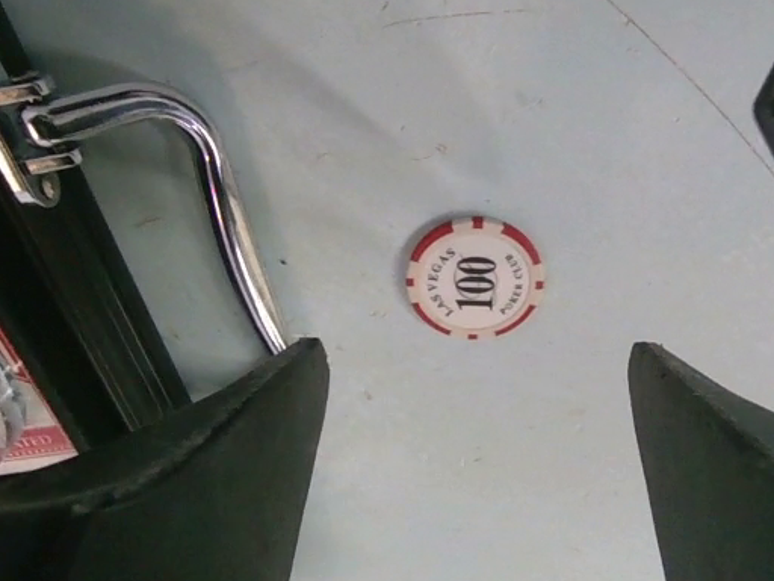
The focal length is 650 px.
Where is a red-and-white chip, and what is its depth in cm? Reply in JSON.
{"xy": [475, 270], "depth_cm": 19.1}
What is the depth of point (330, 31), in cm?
15.6
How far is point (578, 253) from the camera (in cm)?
19.0
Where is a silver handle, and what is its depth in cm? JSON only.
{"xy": [70, 118], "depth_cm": 13.8}
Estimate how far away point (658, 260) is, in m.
0.19
